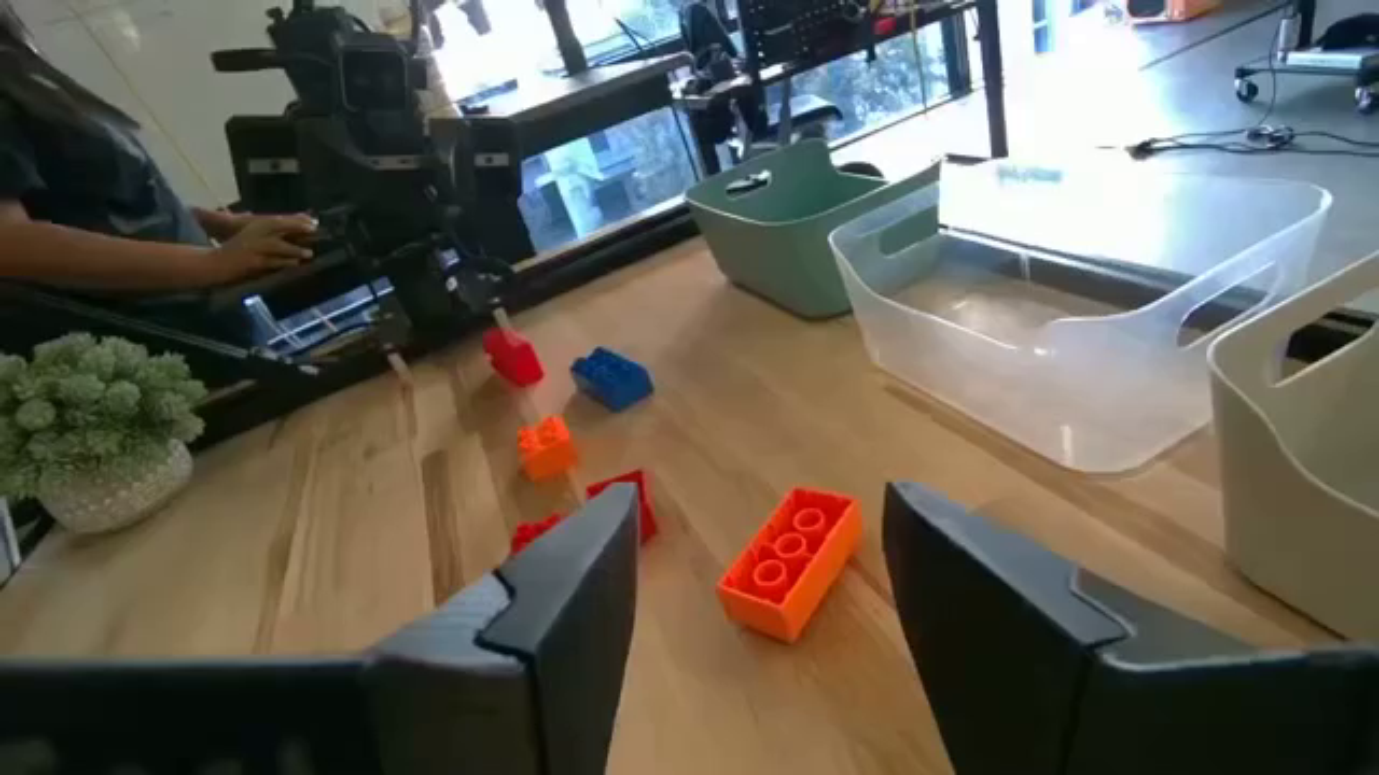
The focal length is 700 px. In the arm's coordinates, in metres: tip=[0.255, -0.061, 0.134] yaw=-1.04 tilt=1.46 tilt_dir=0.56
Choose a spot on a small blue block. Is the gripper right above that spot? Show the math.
Small blue block: at (610, 377)
Where the gripper would land: below the image
Error right in the image ≈ -0.112 m
Error up in the image ≈ 0.342 m
Image right, in the arm's axes = (cos(yaw), sin(yaw)) = (cos(-1.04), sin(-1.04)) = (0.506, -0.862)
Image up, in the arm's axes = (-sin(yaw), cos(yaw)) = (0.862, 0.506)
Move = error right · image right + error up · image up = -0.112 · (0.506, -0.862) + 0.342 · (0.862, 0.506) = (0.238, 0.270) m
New position = tip + move = (0.255, -0.061) + (0.238, 0.270) = (0.493, 0.209) m
Distance to move = √(0.238² + 0.270²) = 0.360 m
Lined up (within 0.02 m)? 0.360 ≥ 0.02, so no
